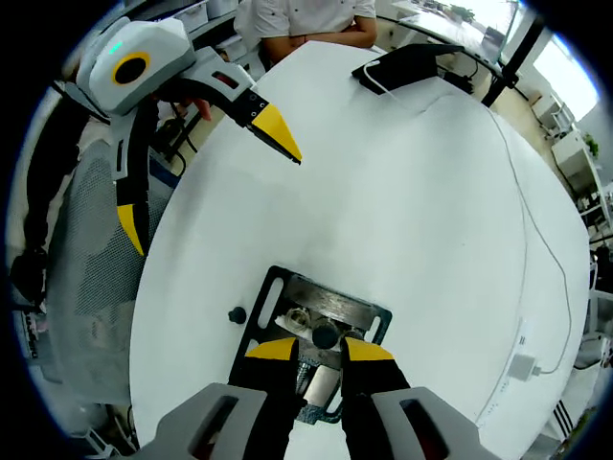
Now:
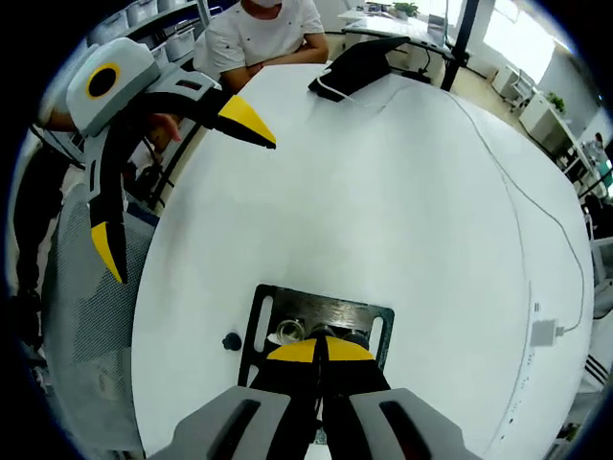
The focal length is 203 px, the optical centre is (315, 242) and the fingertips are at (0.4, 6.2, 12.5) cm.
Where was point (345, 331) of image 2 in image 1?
[346, 326]
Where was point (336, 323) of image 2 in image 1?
[339, 318]
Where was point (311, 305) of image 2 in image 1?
[320, 297]
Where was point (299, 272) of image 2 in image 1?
[311, 262]
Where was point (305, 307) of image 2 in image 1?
[314, 298]
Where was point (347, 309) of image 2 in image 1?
[352, 306]
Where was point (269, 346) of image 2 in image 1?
[272, 325]
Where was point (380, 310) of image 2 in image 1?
[380, 310]
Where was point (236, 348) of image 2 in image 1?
[240, 322]
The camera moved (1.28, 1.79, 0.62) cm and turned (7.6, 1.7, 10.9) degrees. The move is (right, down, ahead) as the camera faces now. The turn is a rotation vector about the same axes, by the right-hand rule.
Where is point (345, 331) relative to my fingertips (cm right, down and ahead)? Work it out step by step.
In image 1: (346, 326)
Lens distortion: small
Without the rotation = (346, 326) rotated by (-7.6, -1.7, -10.9) degrees = (361, 351)
Disparity in y = 351 − 331 = 20 px
Pixels from centre = 351 − 242 = 109 px
Depth = (focal length × move down − pixels from centre × move ahead) ÷ disparity = (203 × 1.79 − 109 × 0.62) ÷ 20 = (363.37 − 67.58) ÷ 20 = 295.79 ÷ 20 = 14.8 cm
Right of the camera ≈ 2.3 cm
Down from the camera ≈ 6.9 cm
From the fingertips = (right, down, depth) − fingertips = (2.3, 6.9, 14.8) − (0.4, 6.2, 12.5) = (1.9, 0.7, 2.3) cm
Is that point where the fingertips would close? no
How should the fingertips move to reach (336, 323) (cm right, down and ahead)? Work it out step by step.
In image 1: (339, 318)
Lens distortion: small
Without the rotation = (339, 318) rotated by (-7.6, -1.7, -10.9) degrees = (352, 344)
Disparity in y = 344 − 323 = 21 px
Pixels from centre = 344 − 242 = 102 px
Depth = (focal length × move down − pixels from centre × move ahead) ÷ disparity = (203 × 1.79 − 102 × 0.62) ÷ 21 = (363.37 − 63.24) ÷ 21 = 300.13 ÷ 21 = 14.3 cm
Right of the camera ≈ 1.6 cm
Down from the camera ≈ 6.0 cm
From the fingertips = (right, down, depth) − fingertips = (1.6, 6.0, 14.3) − (0.4, 6.2, 12.5) = (1.2, -0.2, 1.8) cm
Is that point where the fingertips would close? no
